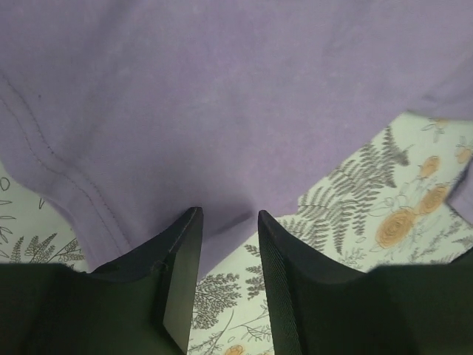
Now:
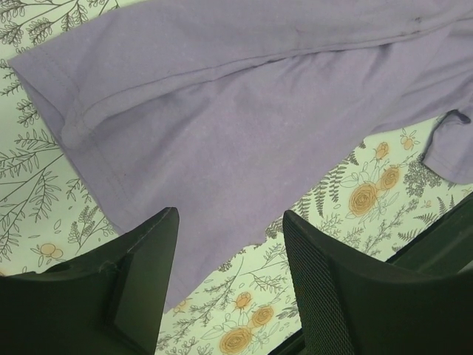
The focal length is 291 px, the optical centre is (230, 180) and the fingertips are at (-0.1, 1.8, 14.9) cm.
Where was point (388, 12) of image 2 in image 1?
out of view
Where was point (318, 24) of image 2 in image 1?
out of view
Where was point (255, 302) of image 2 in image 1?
[248, 353]
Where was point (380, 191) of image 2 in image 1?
[418, 216]
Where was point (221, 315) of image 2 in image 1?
out of view
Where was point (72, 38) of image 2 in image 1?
out of view
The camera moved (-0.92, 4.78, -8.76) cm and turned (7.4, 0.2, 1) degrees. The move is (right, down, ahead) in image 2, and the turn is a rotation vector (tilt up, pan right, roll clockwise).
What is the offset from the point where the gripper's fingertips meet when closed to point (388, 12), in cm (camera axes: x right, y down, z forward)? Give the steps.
Match in image 1: out of view, so can't triangulate
Depth by eye ≈ 23.2 cm
Right of the camera ≈ 12.8 cm
Down from the camera ≈ -13.5 cm
From the fingertips = (right, down, depth) - fingertips = (12.8, -13.5, 23.2) - (-0.1, 1.8, 14.9) = (12.9, -15.3, 8.3) cm
Is that point where the fingertips would close? no
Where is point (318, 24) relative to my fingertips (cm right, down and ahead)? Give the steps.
Match in image 1: out of view, so can't triangulate
Depth by eye ≈ 22.3 cm
Right of the camera ≈ 6.8 cm
Down from the camera ≈ -12.1 cm
From the fingertips = (right, down, depth) - fingertips = (6.8, -12.1, 22.3) - (-0.1, 1.8, 14.9) = (6.9, -13.9, 7.4) cm
Is that point where the fingertips would close? no
